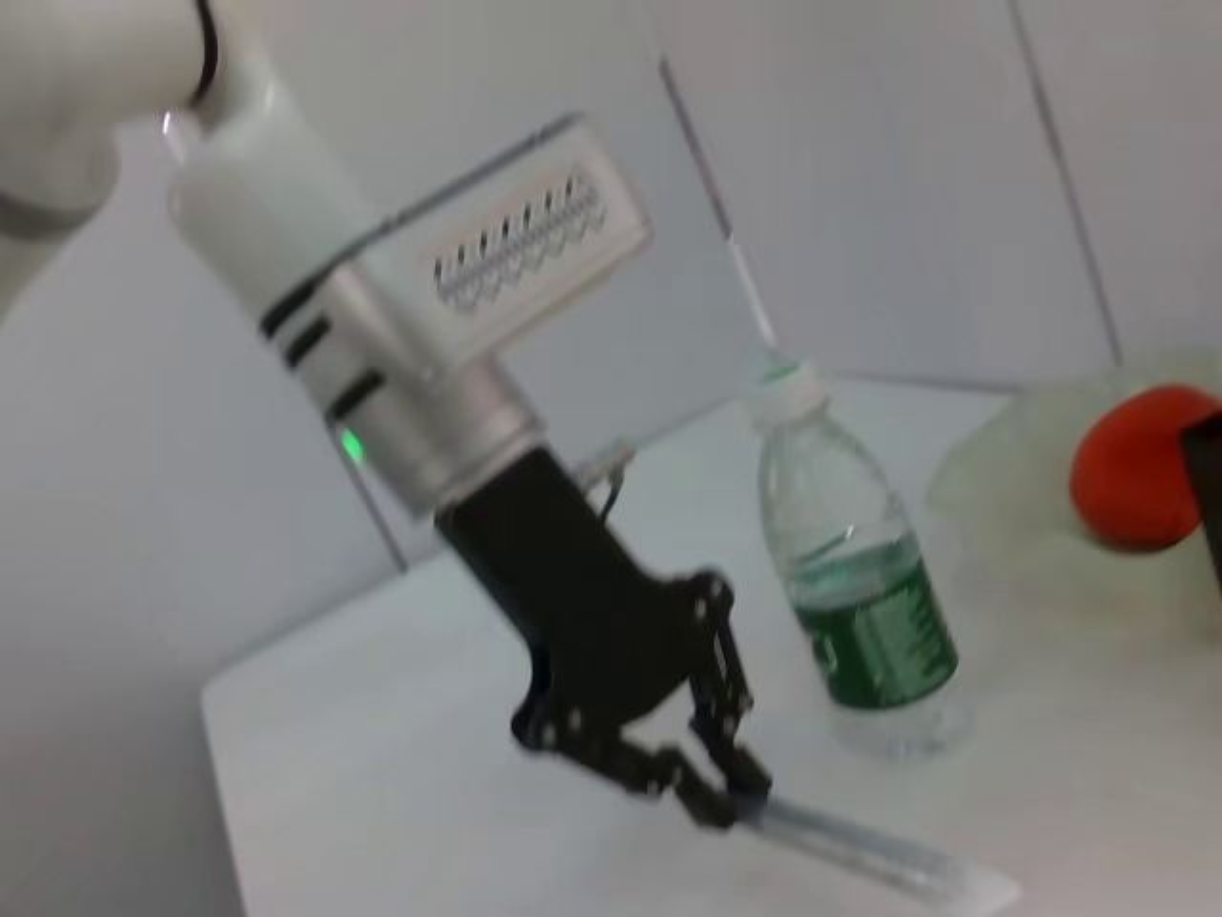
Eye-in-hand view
[INFO] the bottle near 837,530 width: 5.5 cm
[INFO] the bottle near 837,530 longest visible dimension: 17.7 cm
